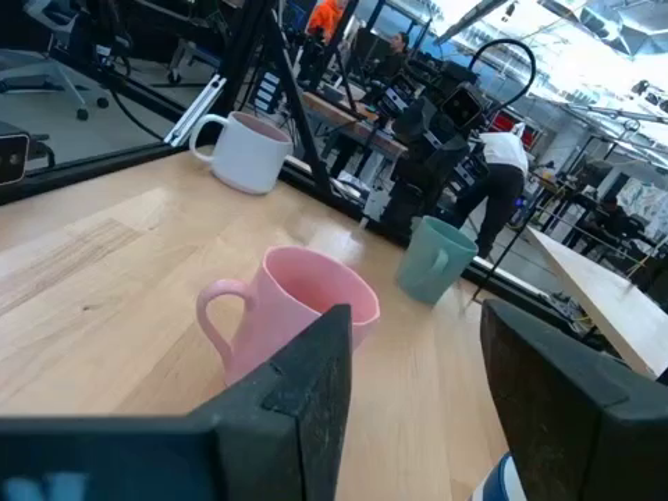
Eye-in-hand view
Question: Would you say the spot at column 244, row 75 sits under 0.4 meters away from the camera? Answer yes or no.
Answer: No.

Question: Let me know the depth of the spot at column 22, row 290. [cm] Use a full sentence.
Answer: The spot at column 22, row 290 appears at a camera distance of 31.7 centimeters.

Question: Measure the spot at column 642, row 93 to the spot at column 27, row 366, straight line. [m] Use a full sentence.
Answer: Between the spot at column 642, row 93 and the spot at column 27, row 366, the distance is 5.557 meters.

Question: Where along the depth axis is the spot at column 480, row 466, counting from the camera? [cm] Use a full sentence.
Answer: The spot at column 480, row 466 appears at a camera distance of 37.5 centimeters.

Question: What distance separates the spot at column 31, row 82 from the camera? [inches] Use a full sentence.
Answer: The spot at column 31, row 82 is at a depth of 97.5 inches.

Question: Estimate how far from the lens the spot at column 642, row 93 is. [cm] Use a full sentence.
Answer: In this image, the depth of the spot at column 642, row 93 is roughly 438.7 centimeters.

